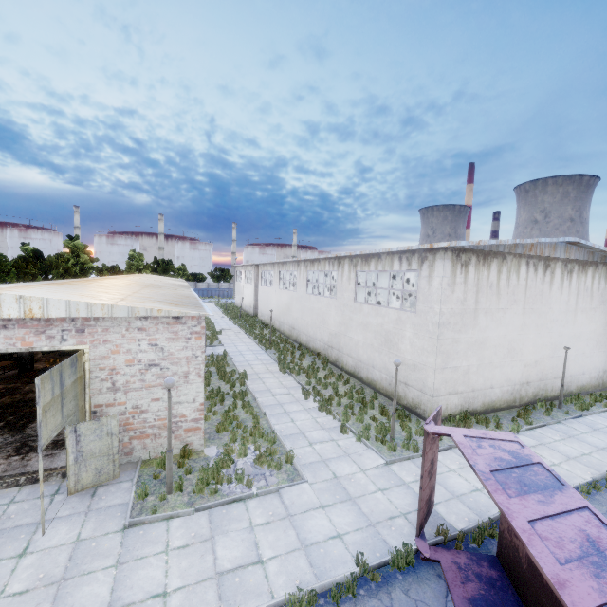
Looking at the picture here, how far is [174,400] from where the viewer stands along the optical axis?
1059 centimetres

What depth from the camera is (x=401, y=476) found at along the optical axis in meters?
10.1

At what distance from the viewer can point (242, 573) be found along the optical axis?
6.61 m

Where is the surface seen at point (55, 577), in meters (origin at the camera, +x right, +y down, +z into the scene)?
(-5.21, 5.74, 6.37)

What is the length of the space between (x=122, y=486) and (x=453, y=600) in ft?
29.5

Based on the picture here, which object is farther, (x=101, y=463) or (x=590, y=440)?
(x=590, y=440)

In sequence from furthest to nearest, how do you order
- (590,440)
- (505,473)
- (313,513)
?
1. (590,440)
2. (313,513)
3. (505,473)

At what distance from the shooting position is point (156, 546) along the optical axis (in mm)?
7164

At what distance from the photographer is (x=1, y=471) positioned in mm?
9383

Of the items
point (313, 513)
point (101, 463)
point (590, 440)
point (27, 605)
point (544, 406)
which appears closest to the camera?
point (27, 605)

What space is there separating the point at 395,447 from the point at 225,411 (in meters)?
7.24

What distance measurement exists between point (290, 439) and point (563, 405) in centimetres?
1548

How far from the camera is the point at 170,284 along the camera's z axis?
2869 centimetres

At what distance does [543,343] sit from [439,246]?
9303 millimetres

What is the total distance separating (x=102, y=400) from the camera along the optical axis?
384 inches

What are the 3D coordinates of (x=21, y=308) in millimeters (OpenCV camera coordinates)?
(-7953, 147, 8555)

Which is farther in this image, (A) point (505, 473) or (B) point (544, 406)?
(B) point (544, 406)

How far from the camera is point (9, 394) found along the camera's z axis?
1503 centimetres

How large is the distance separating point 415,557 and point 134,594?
6.15 metres

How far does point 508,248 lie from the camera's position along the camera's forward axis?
14594mm

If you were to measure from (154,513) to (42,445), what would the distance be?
10.7 ft

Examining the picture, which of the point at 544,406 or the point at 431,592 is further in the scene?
the point at 544,406

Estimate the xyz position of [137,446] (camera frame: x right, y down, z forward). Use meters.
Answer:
(-5.64, 4.84, 10.29)
